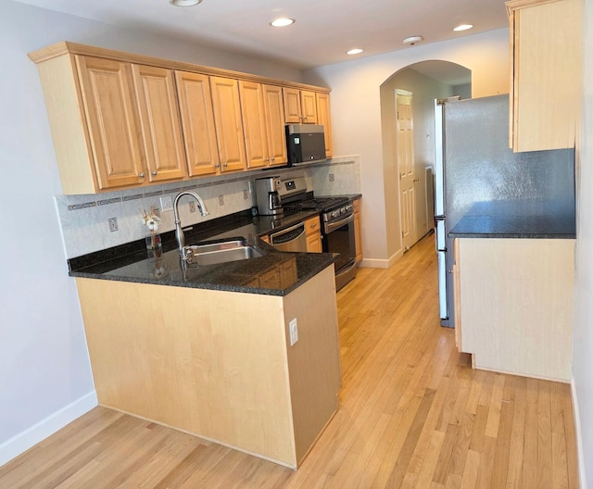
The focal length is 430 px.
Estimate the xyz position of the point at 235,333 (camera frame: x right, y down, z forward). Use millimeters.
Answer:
(-292, 431, 2051)

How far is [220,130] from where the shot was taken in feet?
10.7

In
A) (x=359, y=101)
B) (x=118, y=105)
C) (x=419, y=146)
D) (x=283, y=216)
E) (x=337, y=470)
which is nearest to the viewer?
(x=337, y=470)

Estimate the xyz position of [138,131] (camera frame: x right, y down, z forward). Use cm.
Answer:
(-97, -69, 260)

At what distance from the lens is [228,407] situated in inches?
85.1

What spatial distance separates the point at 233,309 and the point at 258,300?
0.55 ft

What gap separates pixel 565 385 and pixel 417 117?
15.4ft

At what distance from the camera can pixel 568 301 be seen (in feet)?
7.95

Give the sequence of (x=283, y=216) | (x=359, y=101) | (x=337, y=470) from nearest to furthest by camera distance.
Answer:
(x=337, y=470)
(x=283, y=216)
(x=359, y=101)

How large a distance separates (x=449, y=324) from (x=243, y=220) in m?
2.03

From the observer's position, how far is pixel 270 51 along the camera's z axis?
3.96m

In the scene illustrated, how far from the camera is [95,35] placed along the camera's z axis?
2701mm

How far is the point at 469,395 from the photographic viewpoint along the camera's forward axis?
250 cm

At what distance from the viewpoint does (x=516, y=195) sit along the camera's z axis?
299 centimetres

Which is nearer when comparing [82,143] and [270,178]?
[82,143]

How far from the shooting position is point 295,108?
4281mm

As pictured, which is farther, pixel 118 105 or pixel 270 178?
pixel 270 178

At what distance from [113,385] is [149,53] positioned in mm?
2299

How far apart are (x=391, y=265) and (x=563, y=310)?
111 inches

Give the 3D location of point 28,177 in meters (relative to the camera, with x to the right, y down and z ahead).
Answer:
(-1.49, -0.37, 2.37)

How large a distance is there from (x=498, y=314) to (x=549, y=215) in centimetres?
82

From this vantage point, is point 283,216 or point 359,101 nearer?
point 283,216

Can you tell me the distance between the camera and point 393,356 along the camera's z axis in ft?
9.97
